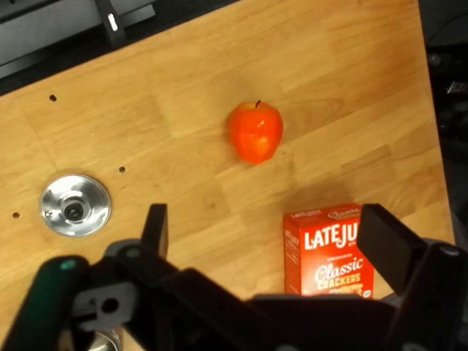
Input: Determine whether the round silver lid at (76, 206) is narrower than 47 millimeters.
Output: No
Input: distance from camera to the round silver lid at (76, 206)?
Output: Relative to the camera, the round silver lid at (76, 206) sits at a depth of 490 millimeters.
